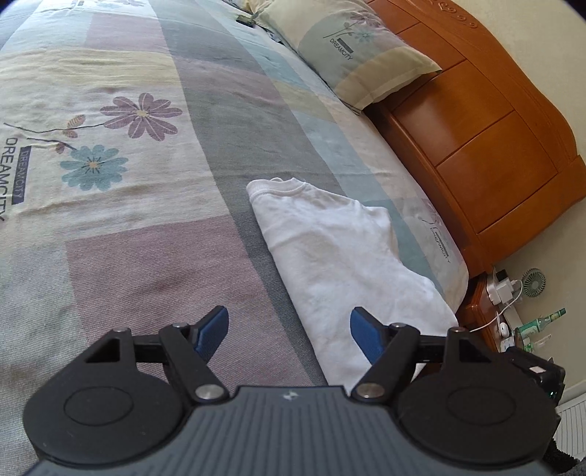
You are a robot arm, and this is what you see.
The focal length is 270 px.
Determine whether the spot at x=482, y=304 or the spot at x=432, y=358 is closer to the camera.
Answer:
the spot at x=432, y=358
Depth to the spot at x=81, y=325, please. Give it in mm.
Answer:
147 mm
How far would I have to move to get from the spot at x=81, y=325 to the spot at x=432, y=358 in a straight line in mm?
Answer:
212 mm
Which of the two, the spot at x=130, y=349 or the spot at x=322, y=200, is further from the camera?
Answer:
the spot at x=322, y=200
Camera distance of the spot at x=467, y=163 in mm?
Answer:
714 mm
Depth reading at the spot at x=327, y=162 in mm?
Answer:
484 mm
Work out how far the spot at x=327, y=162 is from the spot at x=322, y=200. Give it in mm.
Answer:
164 mm
